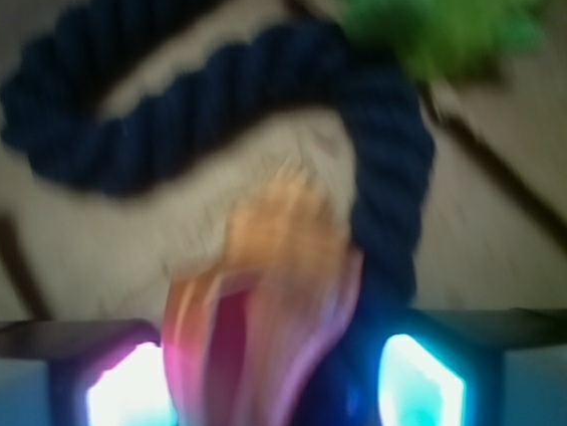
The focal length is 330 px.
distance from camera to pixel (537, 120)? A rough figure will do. Estimated at 0.08 metres.
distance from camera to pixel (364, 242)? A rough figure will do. Estimated at 0.07 metres.
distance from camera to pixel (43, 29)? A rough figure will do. Estimated at 0.08 metres.
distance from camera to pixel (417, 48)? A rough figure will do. Estimated at 0.07 metres.
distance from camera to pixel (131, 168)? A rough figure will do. Estimated at 0.07 metres.
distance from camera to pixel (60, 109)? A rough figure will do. Estimated at 0.07 metres.
